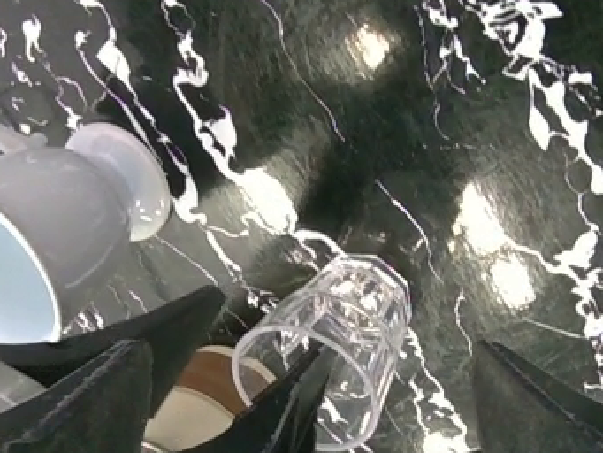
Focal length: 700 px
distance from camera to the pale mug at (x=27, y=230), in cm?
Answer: 26.5 cm
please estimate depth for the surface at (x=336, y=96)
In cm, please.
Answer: 28.6 cm
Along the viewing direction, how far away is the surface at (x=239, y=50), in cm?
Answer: 29.6 cm
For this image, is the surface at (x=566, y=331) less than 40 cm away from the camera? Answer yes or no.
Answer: yes
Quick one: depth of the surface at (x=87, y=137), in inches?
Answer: 13.5 in
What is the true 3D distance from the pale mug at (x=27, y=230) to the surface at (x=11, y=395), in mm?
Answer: 128 mm
